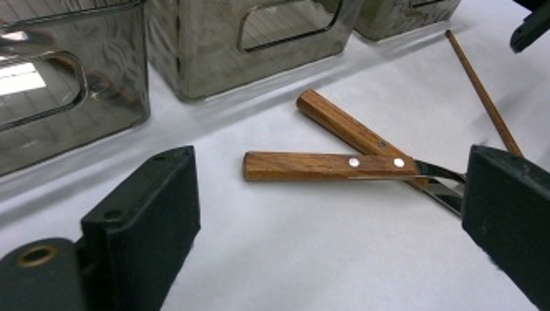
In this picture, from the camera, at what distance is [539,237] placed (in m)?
0.069

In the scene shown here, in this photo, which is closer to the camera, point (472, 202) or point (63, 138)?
point (472, 202)

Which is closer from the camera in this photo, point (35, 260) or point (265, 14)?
point (35, 260)

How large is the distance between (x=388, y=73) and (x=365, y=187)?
0.127 meters

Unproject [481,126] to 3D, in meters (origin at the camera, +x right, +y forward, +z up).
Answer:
(0.166, 0.275, 0.023)

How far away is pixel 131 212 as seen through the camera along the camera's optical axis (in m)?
0.069

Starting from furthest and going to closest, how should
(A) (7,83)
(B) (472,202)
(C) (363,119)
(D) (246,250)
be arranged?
(C) (363,119) > (A) (7,83) > (D) (246,250) > (B) (472,202)

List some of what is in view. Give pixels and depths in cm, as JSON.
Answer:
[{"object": "wooden-handled knife", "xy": [325, 166], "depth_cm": 20.0}, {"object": "wooden-handled fork", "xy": [348, 129], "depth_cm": 22.7}]

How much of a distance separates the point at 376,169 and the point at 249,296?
96 millimetres

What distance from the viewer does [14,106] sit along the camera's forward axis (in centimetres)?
20.0

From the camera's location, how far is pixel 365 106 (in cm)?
26.2

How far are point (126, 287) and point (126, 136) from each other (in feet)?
0.500

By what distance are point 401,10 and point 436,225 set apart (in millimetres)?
197

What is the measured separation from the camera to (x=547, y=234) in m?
0.068

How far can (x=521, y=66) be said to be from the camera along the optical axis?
0.353 metres

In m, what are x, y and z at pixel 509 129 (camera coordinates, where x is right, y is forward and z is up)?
(0.193, 0.279, 0.021)

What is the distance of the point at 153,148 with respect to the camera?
20.4 centimetres

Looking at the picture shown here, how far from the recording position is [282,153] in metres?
0.203
